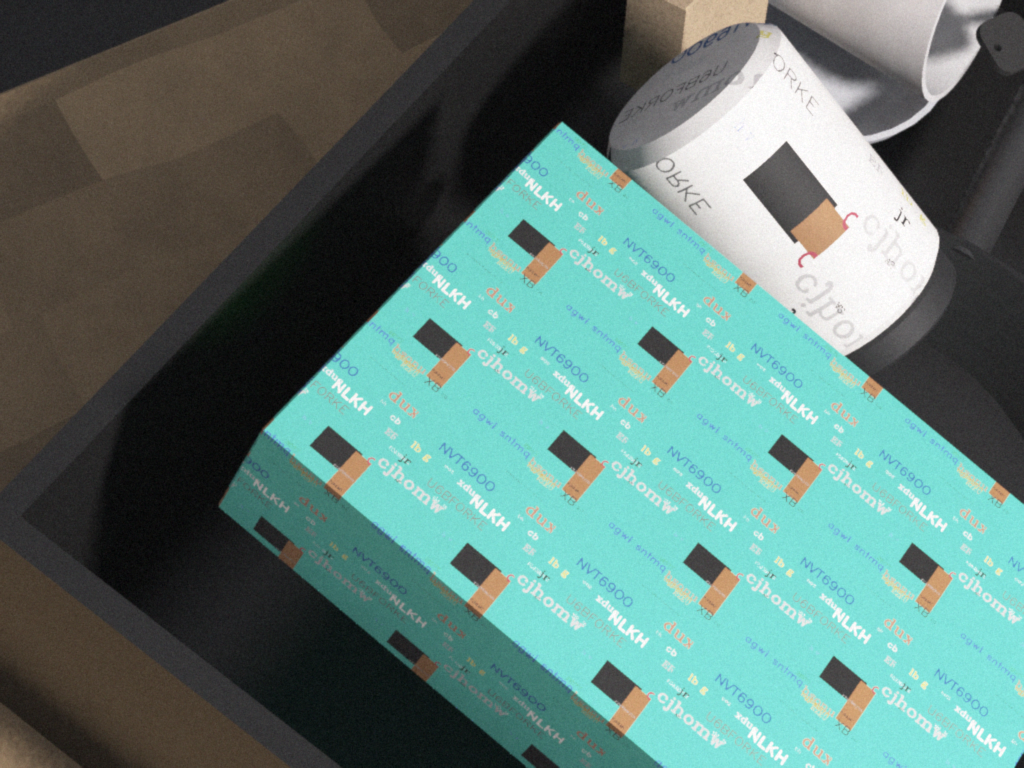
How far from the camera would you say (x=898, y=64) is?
44.68 inches

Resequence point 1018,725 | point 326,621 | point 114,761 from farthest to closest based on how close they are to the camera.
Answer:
point 326,621, point 114,761, point 1018,725

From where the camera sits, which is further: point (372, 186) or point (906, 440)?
point (372, 186)

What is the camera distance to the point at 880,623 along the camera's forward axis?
34.95 inches

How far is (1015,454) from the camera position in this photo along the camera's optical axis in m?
1.09

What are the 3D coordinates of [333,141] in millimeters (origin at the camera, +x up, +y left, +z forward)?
(112, 82, 1155)

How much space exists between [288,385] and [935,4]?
331mm

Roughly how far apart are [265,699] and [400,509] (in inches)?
8.57

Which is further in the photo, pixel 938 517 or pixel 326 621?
pixel 326 621

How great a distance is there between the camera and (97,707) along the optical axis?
3.062 feet

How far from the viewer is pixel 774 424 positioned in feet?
3.00

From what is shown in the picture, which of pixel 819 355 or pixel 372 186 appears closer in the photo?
pixel 819 355

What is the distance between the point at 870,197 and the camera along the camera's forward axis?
39.46 inches

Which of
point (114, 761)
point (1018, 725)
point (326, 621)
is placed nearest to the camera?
point (1018, 725)

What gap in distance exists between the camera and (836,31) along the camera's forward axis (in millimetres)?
1151

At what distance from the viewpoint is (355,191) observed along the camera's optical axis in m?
0.98

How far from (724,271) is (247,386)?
0.22 metres

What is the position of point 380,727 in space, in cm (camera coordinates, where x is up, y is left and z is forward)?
(-14.1, 5.4, 103.4)

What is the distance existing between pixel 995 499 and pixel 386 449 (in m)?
0.24

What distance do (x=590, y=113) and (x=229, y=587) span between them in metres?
0.30

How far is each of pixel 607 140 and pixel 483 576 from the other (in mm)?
389

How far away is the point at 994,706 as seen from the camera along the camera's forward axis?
2.913 ft

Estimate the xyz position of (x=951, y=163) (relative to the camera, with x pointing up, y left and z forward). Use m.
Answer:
(0.107, -0.212, 1.213)
